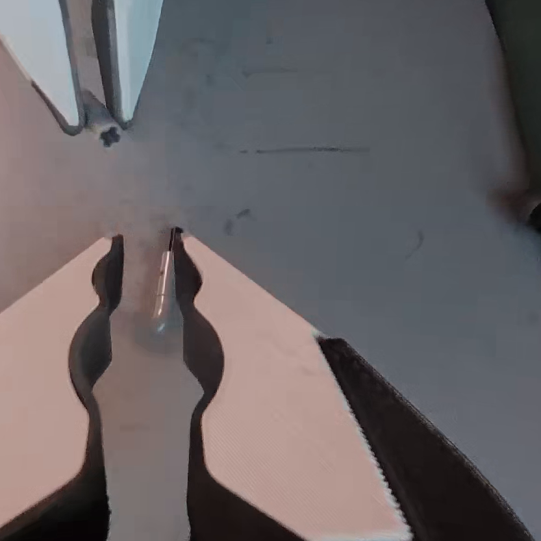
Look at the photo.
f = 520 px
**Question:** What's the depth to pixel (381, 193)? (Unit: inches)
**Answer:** 8.2 in.

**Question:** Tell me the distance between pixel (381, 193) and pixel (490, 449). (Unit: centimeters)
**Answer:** 9.4 cm.

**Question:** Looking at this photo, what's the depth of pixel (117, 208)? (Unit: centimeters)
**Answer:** 18.8 cm.

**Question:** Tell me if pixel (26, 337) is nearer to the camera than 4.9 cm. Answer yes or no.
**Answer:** No.

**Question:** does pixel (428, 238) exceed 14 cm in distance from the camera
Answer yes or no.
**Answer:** Yes.

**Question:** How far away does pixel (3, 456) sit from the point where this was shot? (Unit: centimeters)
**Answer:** 6.6 cm.

